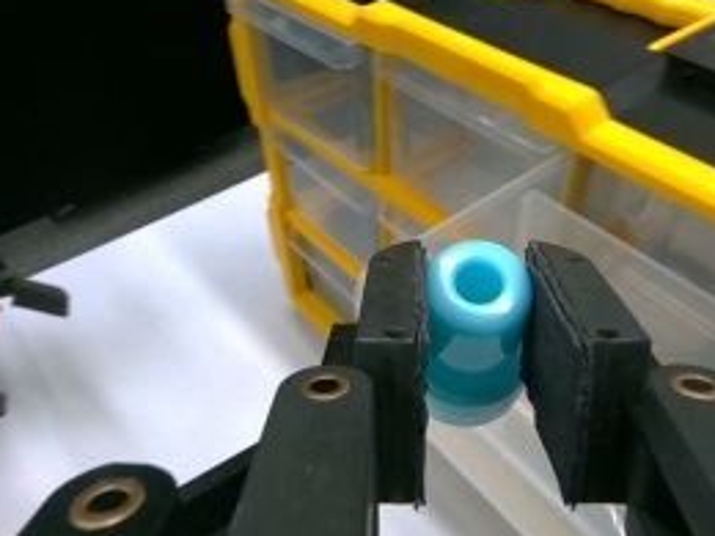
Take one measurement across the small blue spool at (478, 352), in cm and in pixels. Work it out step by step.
True size ~ 3.1 cm
Edges: (478, 243), (478, 421)
Apparent size = 421 - 243 = 178 px
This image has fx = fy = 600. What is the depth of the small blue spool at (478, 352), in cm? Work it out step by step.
Depth = focal length * true size / apparent size = 600 * 3.1 / 178 = 10.4 cm
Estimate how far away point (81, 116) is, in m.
1.400
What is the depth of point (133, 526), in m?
0.054
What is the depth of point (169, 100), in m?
1.543
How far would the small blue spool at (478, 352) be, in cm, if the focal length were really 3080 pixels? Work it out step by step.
Depth = focal length * true size / apparent size = 3080 * 3.1 / 178 = 53.6 cm
